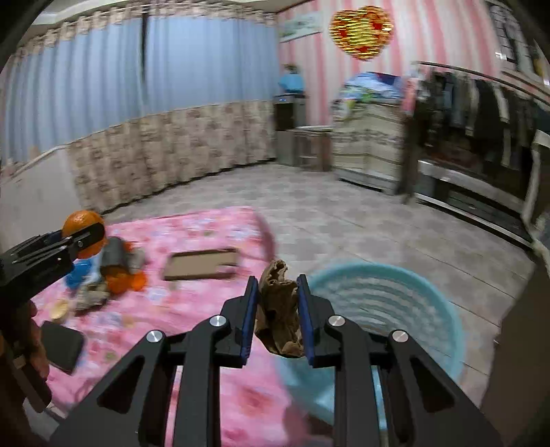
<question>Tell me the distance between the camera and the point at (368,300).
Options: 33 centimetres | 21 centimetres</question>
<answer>33 centimetres</answer>
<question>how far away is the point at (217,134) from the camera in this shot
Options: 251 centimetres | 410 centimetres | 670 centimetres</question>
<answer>251 centimetres</answer>
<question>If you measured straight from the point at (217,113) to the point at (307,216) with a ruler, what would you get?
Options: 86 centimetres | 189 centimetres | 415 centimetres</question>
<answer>189 centimetres</answer>
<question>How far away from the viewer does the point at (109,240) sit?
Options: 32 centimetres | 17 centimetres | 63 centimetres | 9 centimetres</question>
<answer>32 centimetres</answer>
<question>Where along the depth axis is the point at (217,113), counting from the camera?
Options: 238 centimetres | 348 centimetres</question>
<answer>238 centimetres</answer>
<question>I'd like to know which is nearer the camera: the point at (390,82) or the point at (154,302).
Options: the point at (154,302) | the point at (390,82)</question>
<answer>the point at (154,302)</answer>
